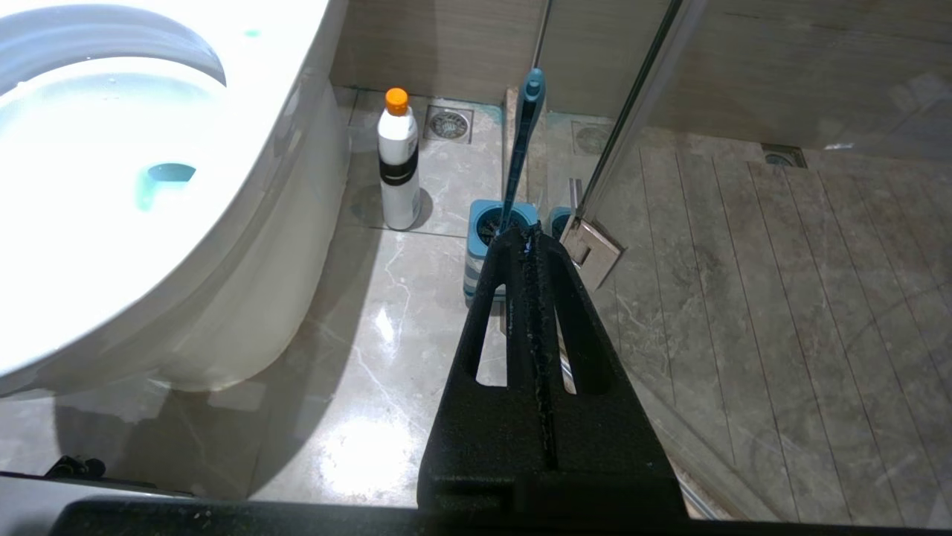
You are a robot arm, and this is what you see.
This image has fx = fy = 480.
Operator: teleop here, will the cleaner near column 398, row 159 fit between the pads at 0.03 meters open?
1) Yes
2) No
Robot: 2
